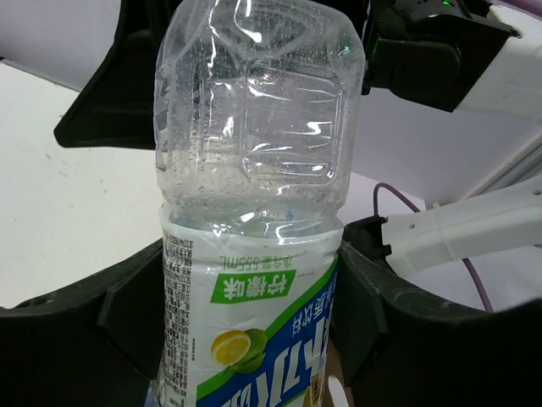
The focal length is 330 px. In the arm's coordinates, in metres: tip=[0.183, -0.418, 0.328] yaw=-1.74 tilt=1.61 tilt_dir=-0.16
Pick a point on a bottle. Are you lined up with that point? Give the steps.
Bottle: pixel (260, 76)
Going straight down, the gripper lands at: (252, 244)
Offset right in the picture: about -0.016 m (measured in the arm's xy plane; from this camera angle, the point appears right of the landing spot)
Offset up in the picture: about 0.012 m
Picture right, in the arm's axes = (cos(yaw), sin(yaw)) = (cos(-1.74), sin(-1.74)) = (-0.168, -0.986)
Picture up, in the arm's axes = (-sin(yaw), cos(yaw)) = (0.986, -0.168)
Move = offset right * picture right + offset up * picture up = -0.016 * (-0.168, -0.986) + 0.012 * (0.986, -0.168) = (0.015, 0.014) m
New position = tip + move = (0.183, -0.418) + (0.015, 0.014) = (0.198, -0.404) m
Distance to move = sqrt(0.015^2 + 0.014^2) = 0.021 m
Lined up (within 0.02 m)? 0.021 >= 0.02, so no
